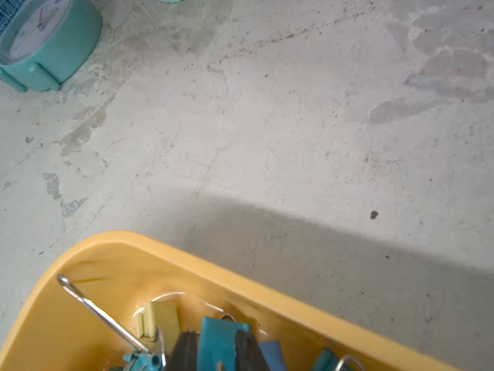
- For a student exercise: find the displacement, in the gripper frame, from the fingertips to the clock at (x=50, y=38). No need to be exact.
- In the end effector's own frame, reaching the clock at (x=50, y=38) takes a move of 17 centimetres to the left, 8 centimetres up and 27 centimetres forward.
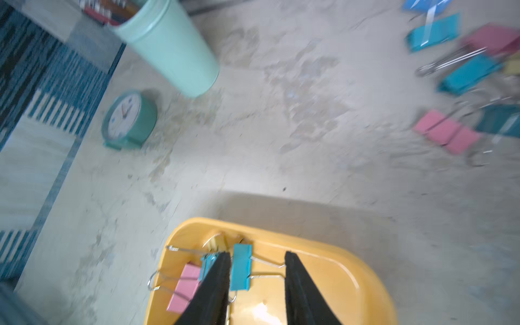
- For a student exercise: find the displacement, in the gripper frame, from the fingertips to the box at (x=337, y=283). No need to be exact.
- In the end effector's own frame, reaching the box at (x=337, y=283) takes a move of 9 centimetres to the right, 12 centimetres down and 7 centimetres forward.
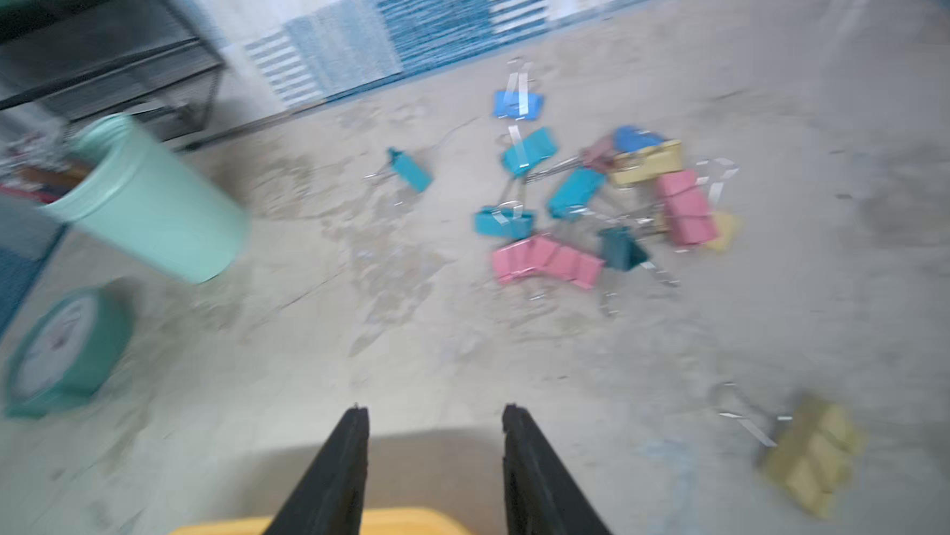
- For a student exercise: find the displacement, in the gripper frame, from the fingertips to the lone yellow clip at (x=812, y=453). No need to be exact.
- In the end effector's own frame, reaching the lone yellow clip at (x=812, y=453) takes a move of 20 centimetres to the right, 10 centimetres down and 6 centimetres forward.
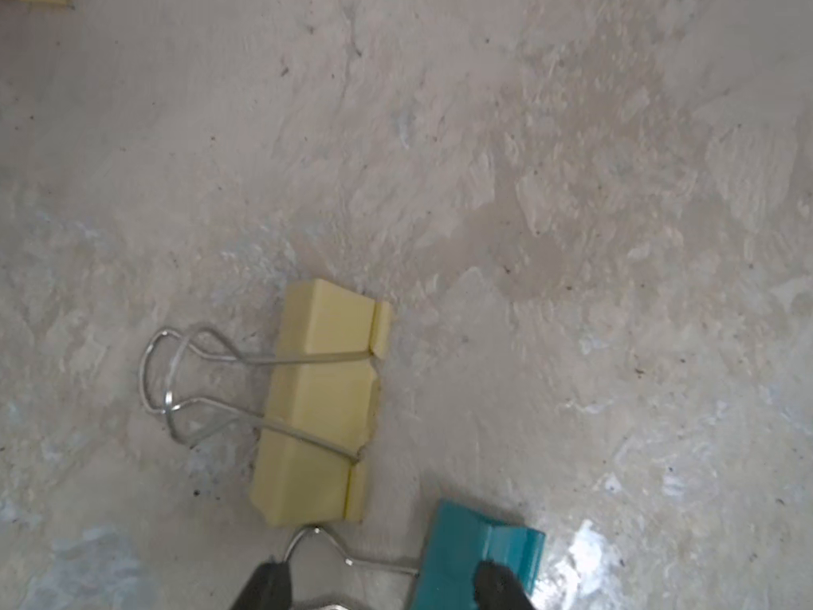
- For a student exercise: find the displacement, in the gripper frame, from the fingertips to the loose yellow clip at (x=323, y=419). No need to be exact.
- In the end effector's own frame, reaching the loose yellow clip at (x=323, y=419) takes a move of 2 centimetres to the left, 1 centimetre up and 4 centimetres forward.
